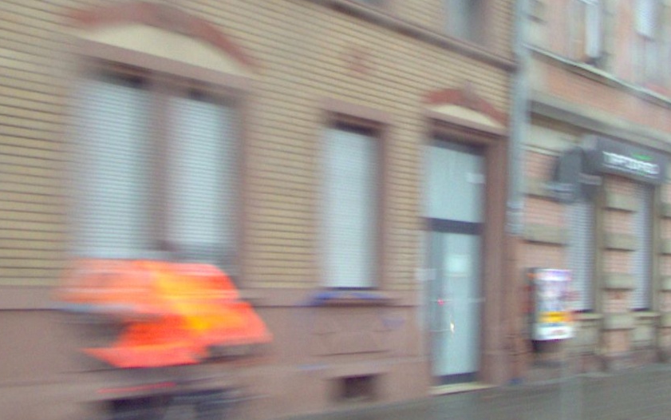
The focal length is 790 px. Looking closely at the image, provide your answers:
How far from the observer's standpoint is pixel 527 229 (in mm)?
11946

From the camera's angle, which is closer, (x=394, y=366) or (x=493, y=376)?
(x=394, y=366)

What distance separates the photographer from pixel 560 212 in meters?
12.8

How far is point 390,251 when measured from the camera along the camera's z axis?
32.1 feet

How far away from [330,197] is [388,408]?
245 centimetres

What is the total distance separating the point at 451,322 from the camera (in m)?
11.2

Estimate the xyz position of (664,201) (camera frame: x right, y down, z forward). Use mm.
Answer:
(6252, -112, 15762)

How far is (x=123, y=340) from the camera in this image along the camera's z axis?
15.4 feet

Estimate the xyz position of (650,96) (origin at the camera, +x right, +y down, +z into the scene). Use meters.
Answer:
(5.69, -1.95, 15.15)

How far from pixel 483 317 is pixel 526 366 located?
911 millimetres

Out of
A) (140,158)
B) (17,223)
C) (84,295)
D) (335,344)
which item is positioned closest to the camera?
(84,295)

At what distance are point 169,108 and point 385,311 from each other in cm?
370

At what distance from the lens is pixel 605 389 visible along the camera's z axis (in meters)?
11.1

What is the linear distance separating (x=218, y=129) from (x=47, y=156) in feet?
6.63

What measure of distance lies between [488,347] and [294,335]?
13.2 feet

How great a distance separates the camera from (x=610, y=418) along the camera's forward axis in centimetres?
903

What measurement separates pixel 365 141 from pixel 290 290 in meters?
2.25

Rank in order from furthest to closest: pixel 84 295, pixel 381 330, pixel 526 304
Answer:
pixel 526 304 → pixel 381 330 → pixel 84 295

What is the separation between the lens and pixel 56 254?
6.64 metres

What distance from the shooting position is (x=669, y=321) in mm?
15453

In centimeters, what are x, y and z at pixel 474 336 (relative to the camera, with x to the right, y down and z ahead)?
(199, 176, 1148)
